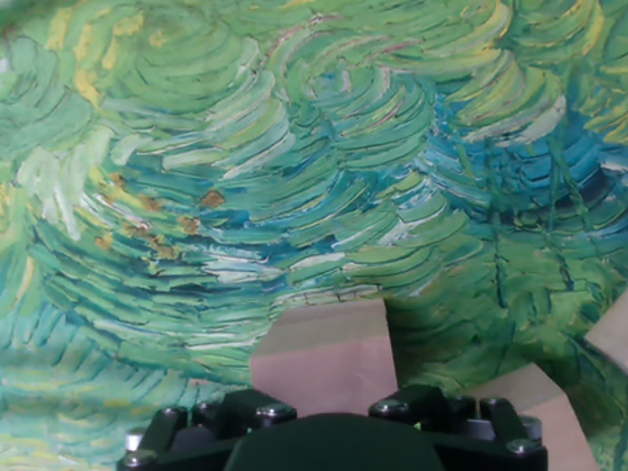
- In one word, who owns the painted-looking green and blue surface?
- unknown
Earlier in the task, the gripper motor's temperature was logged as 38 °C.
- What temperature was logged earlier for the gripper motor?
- 38 °C
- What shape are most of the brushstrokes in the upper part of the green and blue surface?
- curved, swirling arcs
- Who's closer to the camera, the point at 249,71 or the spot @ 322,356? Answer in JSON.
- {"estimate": "spot @ 322,356"}
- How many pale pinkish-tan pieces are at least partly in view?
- three pieces
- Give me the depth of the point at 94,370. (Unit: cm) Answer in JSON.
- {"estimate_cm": 36.5}
